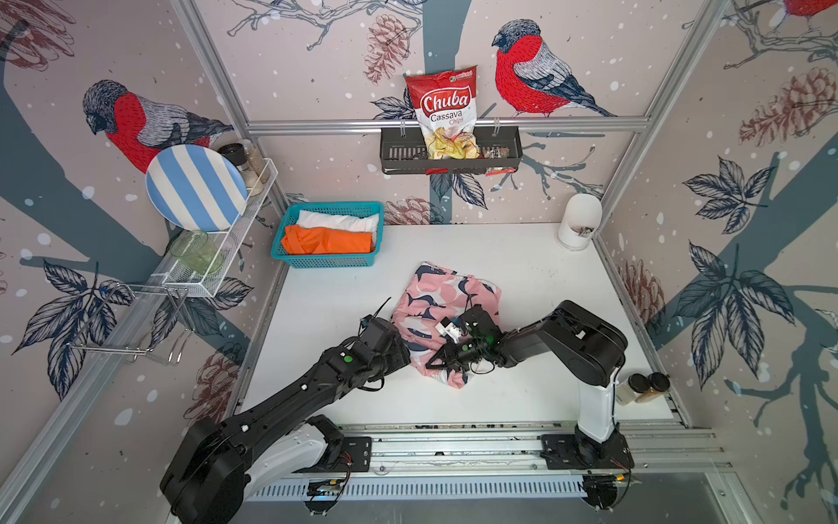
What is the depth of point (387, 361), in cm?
72.1
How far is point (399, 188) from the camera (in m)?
1.171
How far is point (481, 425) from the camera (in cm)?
81.3
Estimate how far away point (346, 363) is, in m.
0.589
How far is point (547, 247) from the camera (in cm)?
116.9
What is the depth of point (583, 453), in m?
0.665
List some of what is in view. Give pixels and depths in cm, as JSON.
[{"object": "orange cloth", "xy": [296, 239], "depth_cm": 108.1}, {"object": "white shorts", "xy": [369, 225], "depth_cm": 113.9}, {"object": "beige spice jar", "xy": [255, 159], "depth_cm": 86.5}, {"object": "blue white striped plate", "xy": [198, 188], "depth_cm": 74.3}, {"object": "teal plastic basket", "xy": [337, 234], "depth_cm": 111.8}, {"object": "metal wire rack", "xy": [160, 326], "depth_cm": 68.3}]
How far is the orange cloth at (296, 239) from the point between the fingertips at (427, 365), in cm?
60.9
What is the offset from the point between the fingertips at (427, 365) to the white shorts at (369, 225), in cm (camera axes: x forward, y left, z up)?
26.3, 21.1, 41.1
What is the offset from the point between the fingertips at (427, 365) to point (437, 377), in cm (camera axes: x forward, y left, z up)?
-3.8, -2.7, -1.7
